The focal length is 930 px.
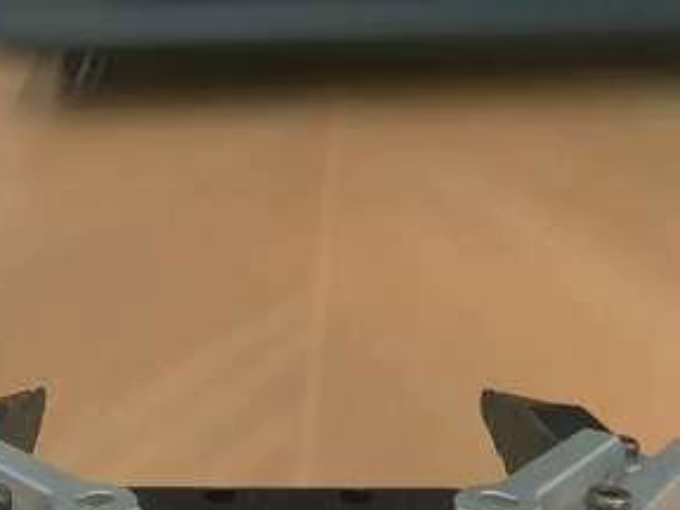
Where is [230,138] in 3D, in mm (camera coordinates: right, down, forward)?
(-75, -80, 623)

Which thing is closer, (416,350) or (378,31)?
(416,350)

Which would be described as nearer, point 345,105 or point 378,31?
point 378,31

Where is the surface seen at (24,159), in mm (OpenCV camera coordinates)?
(-216, -65, 611)

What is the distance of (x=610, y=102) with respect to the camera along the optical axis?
2.099 ft

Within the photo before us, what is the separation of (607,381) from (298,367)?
5.87 inches

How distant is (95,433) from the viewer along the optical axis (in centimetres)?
44.6

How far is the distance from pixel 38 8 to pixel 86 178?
122 mm

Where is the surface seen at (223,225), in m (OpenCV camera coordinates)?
(-0.072, -0.018, 0.556)

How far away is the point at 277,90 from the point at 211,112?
0.052 m

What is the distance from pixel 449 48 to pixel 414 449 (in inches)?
11.59

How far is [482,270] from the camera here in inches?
20.67

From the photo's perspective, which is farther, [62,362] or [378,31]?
[378,31]

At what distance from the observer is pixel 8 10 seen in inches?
23.45

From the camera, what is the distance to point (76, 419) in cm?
45.1

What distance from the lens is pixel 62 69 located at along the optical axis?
68.4 cm

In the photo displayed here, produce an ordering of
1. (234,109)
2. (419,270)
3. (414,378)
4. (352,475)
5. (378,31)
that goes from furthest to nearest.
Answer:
1. (234,109)
2. (378,31)
3. (419,270)
4. (414,378)
5. (352,475)

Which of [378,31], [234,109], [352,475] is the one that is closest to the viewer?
[352,475]

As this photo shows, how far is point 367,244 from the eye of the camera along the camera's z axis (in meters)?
0.541

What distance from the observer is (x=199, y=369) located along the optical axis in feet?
1.558

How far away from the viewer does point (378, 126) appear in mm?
627

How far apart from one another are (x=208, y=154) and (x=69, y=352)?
0.601 ft

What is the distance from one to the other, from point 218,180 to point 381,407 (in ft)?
0.666
